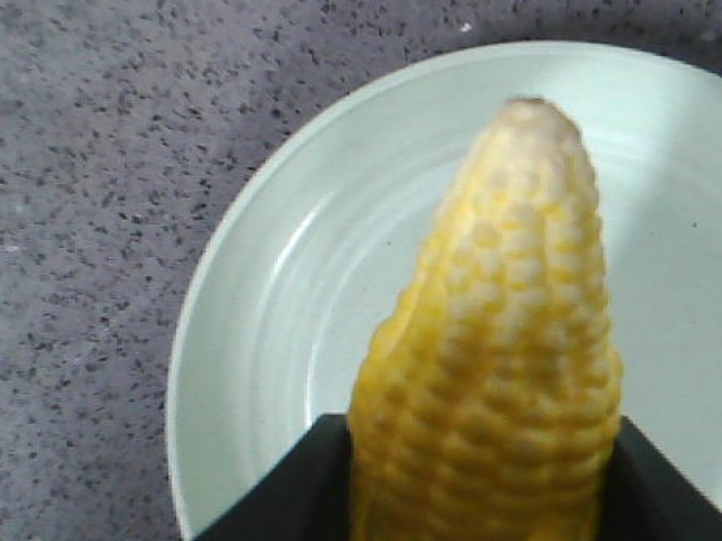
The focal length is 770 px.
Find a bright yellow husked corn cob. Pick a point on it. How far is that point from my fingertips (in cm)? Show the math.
Where the fingertips would meet: at (478, 469), depth ~ 12.0 cm
Bright yellow husked corn cob: at (485, 406), depth ~ 9.8 cm
Ahead = object depth - fingertip depth = 9.8 - 12.0 = -2.2 cm
Right of the fingertips ~ 0.1 cm
Down from the fingertips ~ -1.4 cm
Total distance = sqrt(ahead**2 + right**2 + down**2) = sqrt((-2.2)**2 + 0.1**2 + (-1.4)**2) = 2.6 cm
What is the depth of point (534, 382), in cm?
9.8
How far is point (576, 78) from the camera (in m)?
0.185
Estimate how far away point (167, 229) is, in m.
0.239
